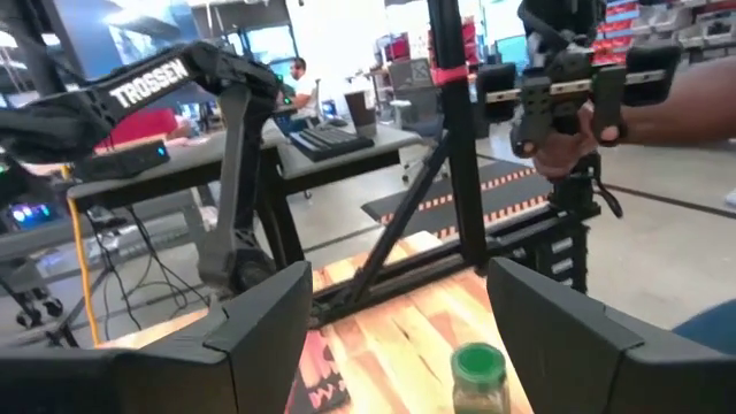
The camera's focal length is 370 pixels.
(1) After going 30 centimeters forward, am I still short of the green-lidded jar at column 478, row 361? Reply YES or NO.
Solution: NO
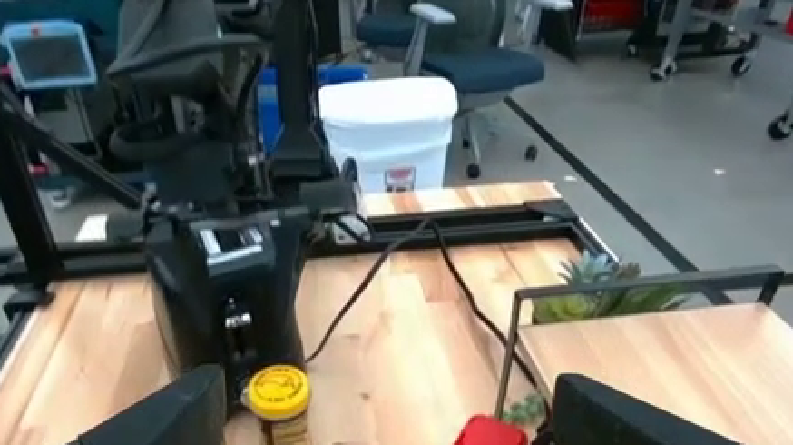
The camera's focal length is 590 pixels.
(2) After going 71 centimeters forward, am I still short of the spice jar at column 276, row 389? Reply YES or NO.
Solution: NO
